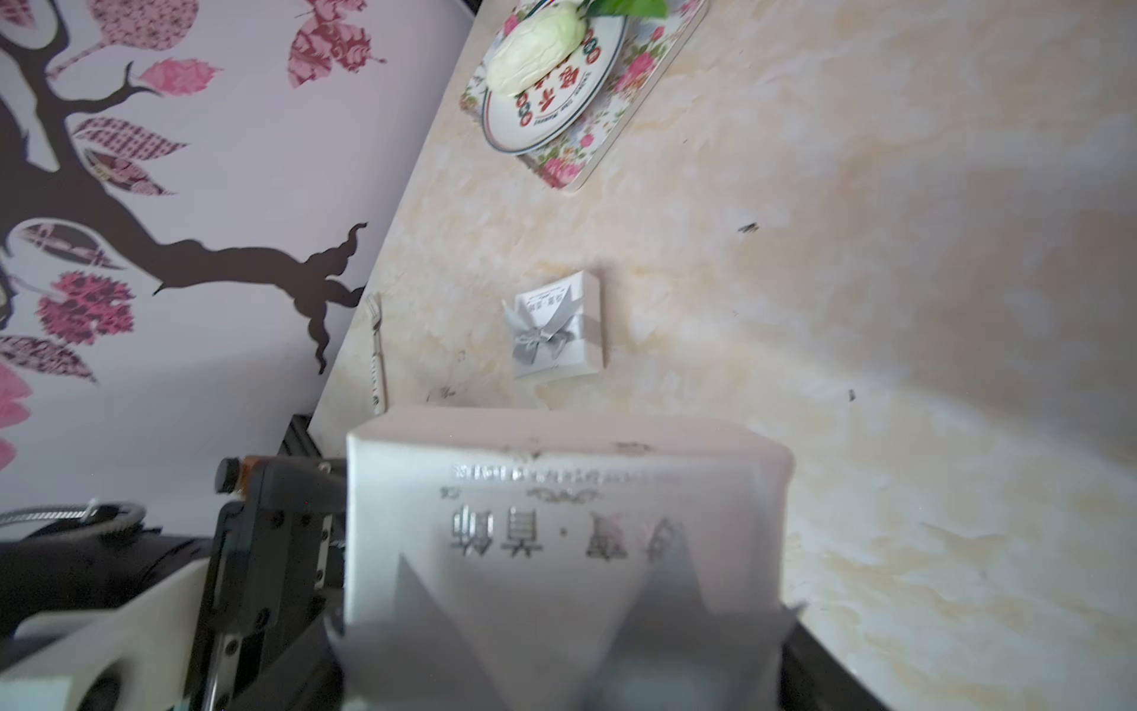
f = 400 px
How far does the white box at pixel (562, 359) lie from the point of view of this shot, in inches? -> The camera is 12.1 inches from the white box at pixel (562, 359).
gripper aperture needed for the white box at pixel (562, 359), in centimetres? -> Around 7.3 centimetres across.
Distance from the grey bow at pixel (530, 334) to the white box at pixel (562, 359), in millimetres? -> Best guess: 39 millimetres.
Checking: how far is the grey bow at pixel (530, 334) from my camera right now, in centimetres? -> Estimated at 33.0 centimetres.
